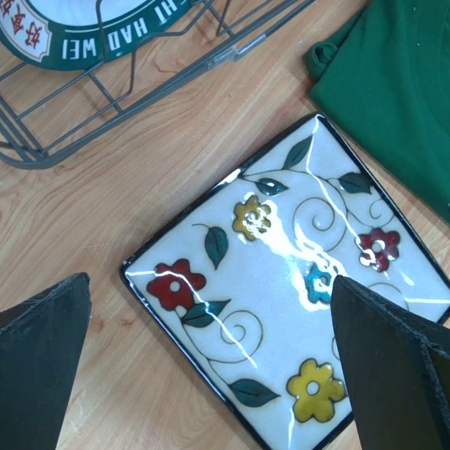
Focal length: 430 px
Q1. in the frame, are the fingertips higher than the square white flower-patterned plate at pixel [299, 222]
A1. No.

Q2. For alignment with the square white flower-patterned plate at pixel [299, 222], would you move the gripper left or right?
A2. Right.

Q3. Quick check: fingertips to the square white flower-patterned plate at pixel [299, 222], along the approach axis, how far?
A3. 153 mm.

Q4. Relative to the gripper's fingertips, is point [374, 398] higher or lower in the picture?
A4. Lower.

